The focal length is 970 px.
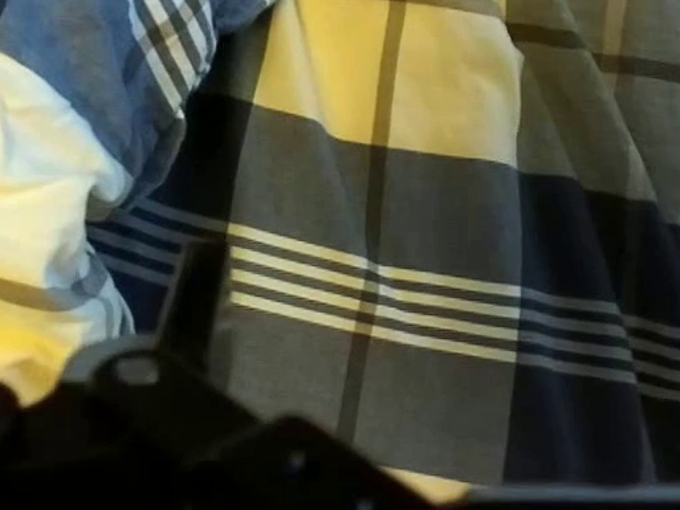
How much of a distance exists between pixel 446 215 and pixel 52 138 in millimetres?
246

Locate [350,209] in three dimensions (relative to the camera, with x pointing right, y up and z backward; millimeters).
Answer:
(5, 23, -498)

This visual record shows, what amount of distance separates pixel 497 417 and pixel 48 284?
0.881ft

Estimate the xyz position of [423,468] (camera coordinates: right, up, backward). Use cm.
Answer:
(4.1, -10.5, -49.2)

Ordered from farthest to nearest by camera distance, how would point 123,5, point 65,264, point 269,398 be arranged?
1. point 269,398
2. point 123,5
3. point 65,264

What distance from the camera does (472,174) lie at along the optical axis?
1.644ft

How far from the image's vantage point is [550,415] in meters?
0.494

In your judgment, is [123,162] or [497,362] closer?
[123,162]

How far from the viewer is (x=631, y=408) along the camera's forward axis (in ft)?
1.639

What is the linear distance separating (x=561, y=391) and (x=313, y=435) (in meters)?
0.417

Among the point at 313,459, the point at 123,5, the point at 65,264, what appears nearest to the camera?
the point at 313,459

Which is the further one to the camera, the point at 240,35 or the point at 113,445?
the point at 240,35

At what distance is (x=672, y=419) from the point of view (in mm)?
503

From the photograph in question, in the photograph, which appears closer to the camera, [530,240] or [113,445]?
[113,445]

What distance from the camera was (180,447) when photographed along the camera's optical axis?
10.1 cm

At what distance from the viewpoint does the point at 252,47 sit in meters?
0.491

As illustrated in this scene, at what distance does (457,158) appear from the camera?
501 millimetres

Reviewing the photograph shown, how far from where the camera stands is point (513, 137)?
1.654 ft

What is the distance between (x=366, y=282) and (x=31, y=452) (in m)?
0.391

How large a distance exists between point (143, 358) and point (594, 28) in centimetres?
44.8

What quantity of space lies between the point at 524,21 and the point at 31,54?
0.944 feet

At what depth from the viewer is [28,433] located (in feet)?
0.366

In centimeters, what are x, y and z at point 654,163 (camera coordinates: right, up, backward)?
(16.5, 4.9, -51.6)
